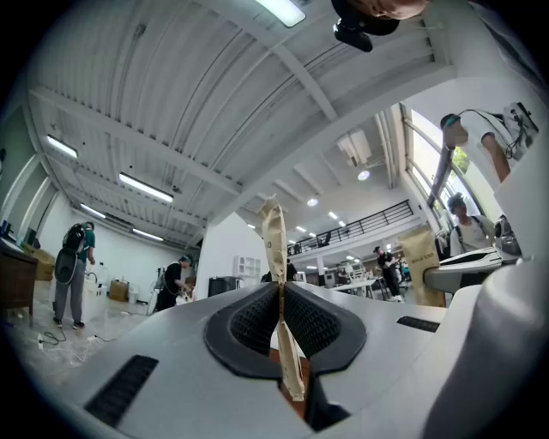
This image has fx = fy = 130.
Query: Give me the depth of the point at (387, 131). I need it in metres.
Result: Approx. 3.018 m.
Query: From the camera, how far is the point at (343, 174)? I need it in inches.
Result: Approx. 246.8 in.
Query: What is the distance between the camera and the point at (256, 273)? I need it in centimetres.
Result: Approx. 436.0 cm.
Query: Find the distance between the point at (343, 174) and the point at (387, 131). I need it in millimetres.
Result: Approx. 3292 mm.
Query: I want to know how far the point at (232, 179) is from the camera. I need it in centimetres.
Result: Approx. 220.2 cm.
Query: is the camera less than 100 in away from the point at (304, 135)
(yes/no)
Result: Yes.
